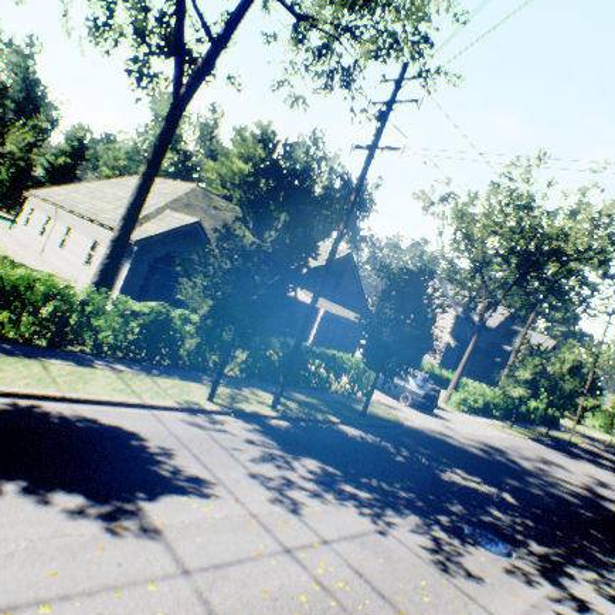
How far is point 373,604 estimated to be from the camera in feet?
22.3

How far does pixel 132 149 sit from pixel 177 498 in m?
78.1

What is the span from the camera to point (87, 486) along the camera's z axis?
7341 millimetres

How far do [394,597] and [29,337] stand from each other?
1035 cm

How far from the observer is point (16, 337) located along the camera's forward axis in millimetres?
12736

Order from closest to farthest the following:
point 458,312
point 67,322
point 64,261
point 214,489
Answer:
point 214,489, point 67,322, point 64,261, point 458,312

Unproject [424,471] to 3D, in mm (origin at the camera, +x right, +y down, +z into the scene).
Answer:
(3679, 4997, 14120)

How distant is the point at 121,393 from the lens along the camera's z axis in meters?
11.3

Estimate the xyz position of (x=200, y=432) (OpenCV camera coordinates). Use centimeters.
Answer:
(-236, 282, 1095)

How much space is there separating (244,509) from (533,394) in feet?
88.3

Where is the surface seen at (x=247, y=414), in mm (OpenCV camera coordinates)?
(-1606, 2965, 13332)

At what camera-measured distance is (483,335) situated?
61.8 metres

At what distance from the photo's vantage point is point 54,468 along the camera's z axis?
754cm

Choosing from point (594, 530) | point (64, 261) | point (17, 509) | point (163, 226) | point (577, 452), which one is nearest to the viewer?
point (17, 509)

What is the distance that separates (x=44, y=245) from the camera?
101 feet

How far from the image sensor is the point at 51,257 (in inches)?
1164

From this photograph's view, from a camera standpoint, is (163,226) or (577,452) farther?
(577,452)

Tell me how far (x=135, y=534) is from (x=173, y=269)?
18.7m

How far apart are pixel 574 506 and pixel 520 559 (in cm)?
830

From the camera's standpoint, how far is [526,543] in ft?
36.5

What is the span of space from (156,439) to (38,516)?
3448mm

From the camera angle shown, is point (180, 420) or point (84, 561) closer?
point (84, 561)

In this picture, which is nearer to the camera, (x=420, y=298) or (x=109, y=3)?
(x=420, y=298)
